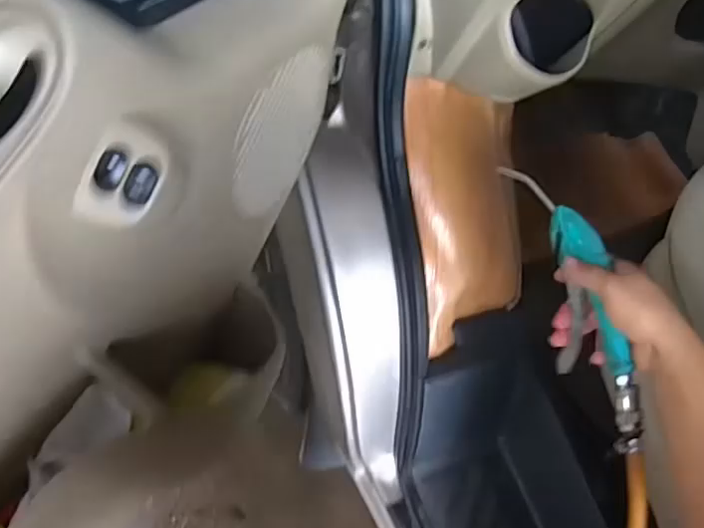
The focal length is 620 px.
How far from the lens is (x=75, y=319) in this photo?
436 millimetres

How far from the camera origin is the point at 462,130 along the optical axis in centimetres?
84.4

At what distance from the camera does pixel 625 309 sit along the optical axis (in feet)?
1.40

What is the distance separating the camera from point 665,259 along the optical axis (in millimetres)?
610

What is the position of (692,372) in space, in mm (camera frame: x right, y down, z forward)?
(236, 66, 372)

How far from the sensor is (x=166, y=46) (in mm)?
471

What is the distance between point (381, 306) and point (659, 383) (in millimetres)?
480

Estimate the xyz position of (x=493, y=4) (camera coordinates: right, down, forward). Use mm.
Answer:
(148, -279, 598)

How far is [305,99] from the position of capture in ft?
2.10

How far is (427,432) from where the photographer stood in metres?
0.94

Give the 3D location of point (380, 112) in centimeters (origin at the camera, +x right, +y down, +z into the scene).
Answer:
(3.6, -19.4, 76.5)

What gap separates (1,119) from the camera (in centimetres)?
30.6

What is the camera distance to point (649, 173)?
1122 millimetres
